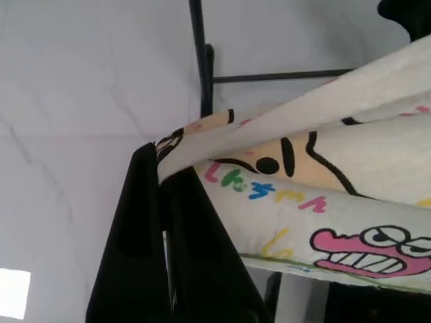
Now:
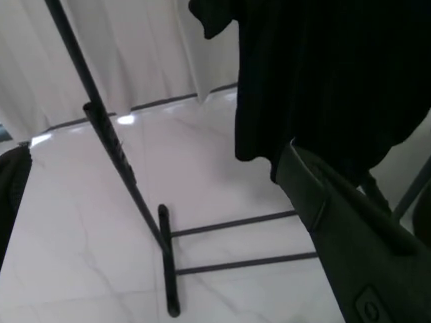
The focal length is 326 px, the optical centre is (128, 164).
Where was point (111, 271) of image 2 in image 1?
[142, 111]
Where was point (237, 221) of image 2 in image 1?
[293, 74]
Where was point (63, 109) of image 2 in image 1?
out of view
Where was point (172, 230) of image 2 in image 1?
[215, 75]
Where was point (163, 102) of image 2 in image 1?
out of view
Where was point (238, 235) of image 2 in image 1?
[290, 89]
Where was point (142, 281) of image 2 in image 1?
[174, 125]
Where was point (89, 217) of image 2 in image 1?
[122, 51]
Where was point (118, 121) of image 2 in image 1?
out of view
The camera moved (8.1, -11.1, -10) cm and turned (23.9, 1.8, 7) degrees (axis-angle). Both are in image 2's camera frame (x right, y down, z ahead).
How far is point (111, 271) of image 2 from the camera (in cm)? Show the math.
Match in image 1: (142, 111)
Lens distortion: small
Without the rotation = (142, 111) rotated by (-23.9, -1.8, -7) degrees = (134, 248)
Parallax in x = 134 − 111 = 23 px
Pixels from centre = 134 − 128 = 6 px
Depth = (focal length × move right − pixels from centre × move ahead) / parallax = (326 × 8.1 − 6 × (-10)) / 23 = (2640.6 − (-60)) / 23 = 2700.6 / 23 = 117.4 cm
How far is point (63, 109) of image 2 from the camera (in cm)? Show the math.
Match in image 1: out of view, so can't triangulate
Depth ≈ 166.4 cm
